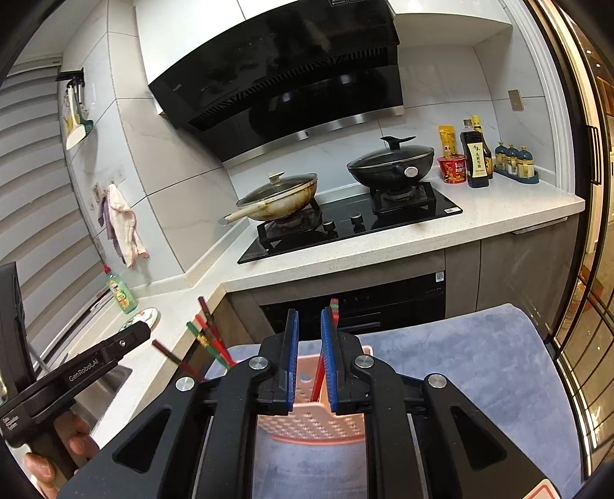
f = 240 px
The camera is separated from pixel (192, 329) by 26 cm.
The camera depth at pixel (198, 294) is 70 cm.
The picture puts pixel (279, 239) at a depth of 86 cm.
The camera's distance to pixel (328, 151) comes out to 102 cm.
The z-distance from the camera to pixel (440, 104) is 81 cm.
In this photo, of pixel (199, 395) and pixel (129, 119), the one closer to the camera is pixel (199, 395).
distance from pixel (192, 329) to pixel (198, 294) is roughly 48 cm
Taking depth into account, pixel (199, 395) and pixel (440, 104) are 125 cm apart.
